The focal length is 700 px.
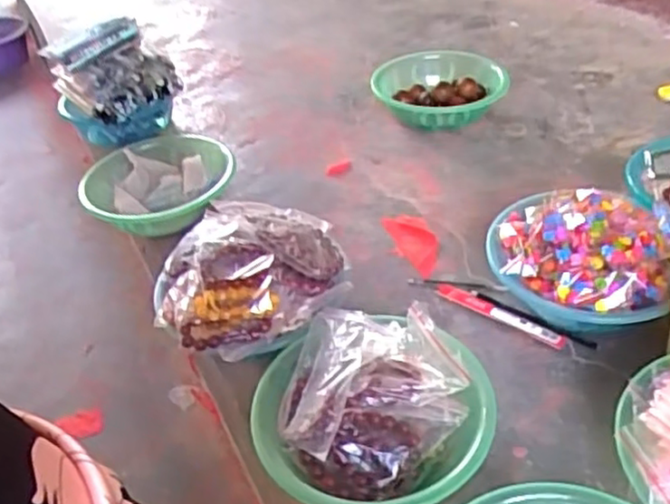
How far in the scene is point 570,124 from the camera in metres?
1.228

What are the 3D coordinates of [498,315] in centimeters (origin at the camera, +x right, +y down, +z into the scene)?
(20.5, 8.0, 88.0)

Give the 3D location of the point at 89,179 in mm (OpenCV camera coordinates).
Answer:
(-401, -118, 1146)

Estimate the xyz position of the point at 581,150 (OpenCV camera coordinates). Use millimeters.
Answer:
(408, -168, 1161)

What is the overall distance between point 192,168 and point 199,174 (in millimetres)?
27

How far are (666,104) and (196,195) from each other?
844mm

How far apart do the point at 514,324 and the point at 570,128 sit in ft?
1.672

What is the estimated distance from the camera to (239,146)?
1.351 meters

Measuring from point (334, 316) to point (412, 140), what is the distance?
1.997 feet

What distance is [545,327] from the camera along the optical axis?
0.847m

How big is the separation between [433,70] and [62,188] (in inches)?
36.69

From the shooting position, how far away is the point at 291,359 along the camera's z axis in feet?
2.558

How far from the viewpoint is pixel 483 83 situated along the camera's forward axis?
1290 mm

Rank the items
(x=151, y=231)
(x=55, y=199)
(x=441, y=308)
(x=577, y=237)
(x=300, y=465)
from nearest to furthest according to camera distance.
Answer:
(x=300, y=465)
(x=577, y=237)
(x=441, y=308)
(x=151, y=231)
(x=55, y=199)

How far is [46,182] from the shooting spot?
1739mm

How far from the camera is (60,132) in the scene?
1936 mm

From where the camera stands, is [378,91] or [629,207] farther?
[378,91]

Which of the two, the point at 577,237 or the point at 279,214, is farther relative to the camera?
the point at 279,214

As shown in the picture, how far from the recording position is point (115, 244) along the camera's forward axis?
1480 millimetres

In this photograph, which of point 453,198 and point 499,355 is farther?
point 453,198

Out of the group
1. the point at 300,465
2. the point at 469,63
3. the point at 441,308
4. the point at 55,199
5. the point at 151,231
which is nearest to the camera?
the point at 300,465

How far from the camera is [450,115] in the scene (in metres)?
1.219

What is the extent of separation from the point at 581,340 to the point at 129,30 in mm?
988
